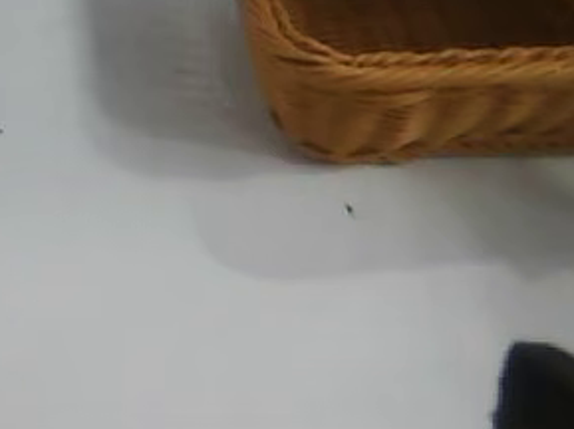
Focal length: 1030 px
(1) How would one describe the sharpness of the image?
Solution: Somewhat blurry.
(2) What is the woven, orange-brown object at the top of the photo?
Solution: It is a wicker-style basket.
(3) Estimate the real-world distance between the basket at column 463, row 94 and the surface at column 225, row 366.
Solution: distance from the basket at column 463, row 94 to the surface at column 225, row 366 is roughly 148 millimetres
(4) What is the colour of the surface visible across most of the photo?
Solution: White or pale grey.
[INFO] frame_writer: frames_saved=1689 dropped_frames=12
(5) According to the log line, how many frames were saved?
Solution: The log line states that 1689 frames were saved.
